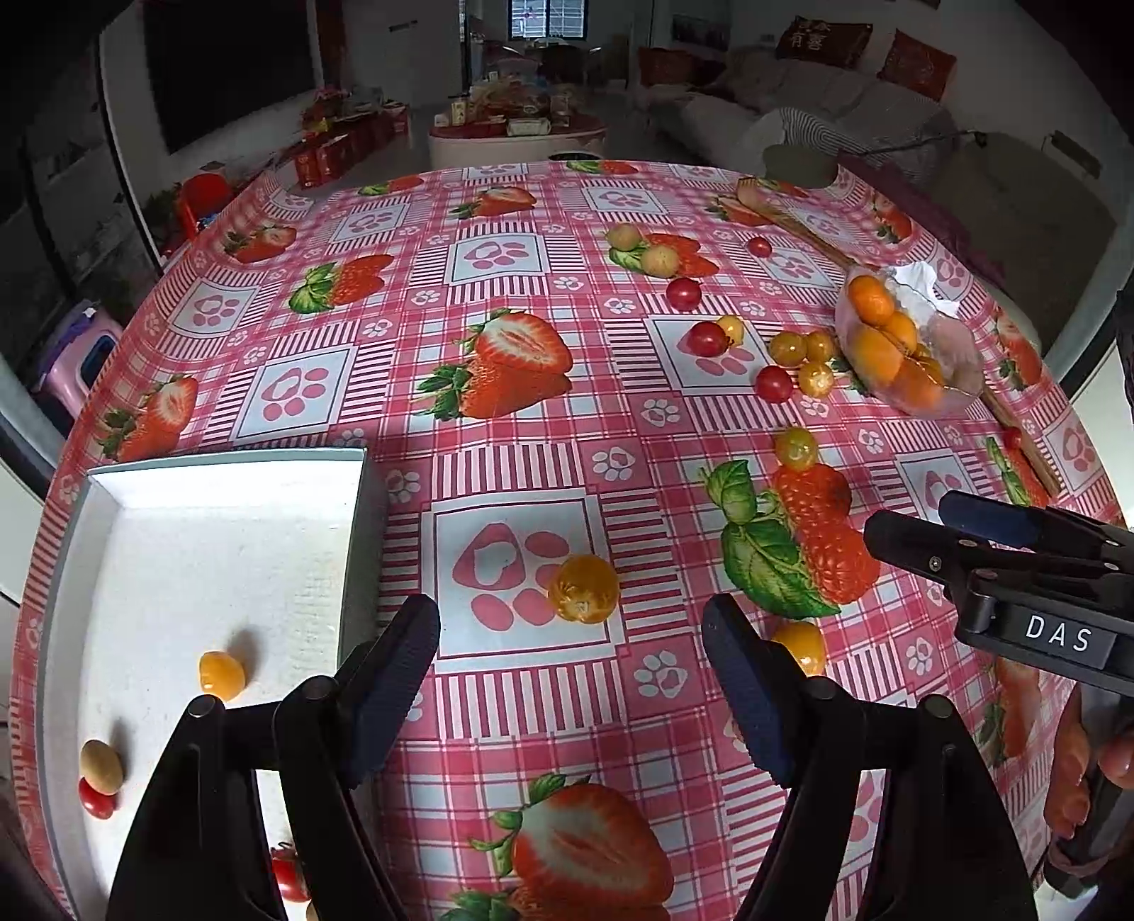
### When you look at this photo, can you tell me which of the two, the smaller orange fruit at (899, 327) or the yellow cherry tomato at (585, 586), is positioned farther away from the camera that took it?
The smaller orange fruit

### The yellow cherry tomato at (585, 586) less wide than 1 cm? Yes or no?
No

